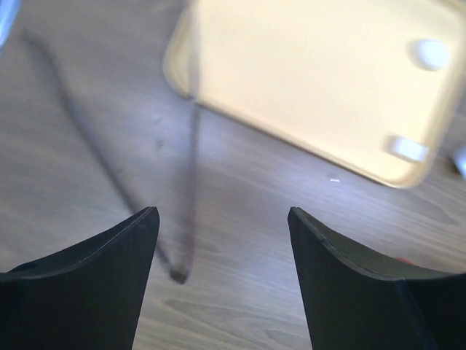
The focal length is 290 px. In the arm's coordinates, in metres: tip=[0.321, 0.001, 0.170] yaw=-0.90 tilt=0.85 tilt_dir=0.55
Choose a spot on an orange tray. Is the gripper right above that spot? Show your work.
Orange tray: at (325, 76)
Where the gripper would land: (208, 191)
Offset right in the image ≈ 0.129 m
Offset up in the image ≈ 0.125 m
Image right, in the arm's axes = (cos(yaw), sin(yaw)) = (cos(-0.90), sin(-0.90)) = (0.622, -0.783)
Image up, in the arm's axes = (-sin(yaw), cos(yaw)) = (0.783, 0.622)
Move = offset right × image right + offset up × image up = 0.129 × (0.622, -0.783) + 0.125 × (0.783, 0.622) = (0.178, -0.023) m
Target = tip + move = (0.321, 0.001) + (0.178, -0.023) = (0.499, -0.022) m
Distance to move = √(0.178² + (-0.023)²) = 0.179 m
Lined up (within 0.02 m)? 0.179 ≥ 0.02, so no
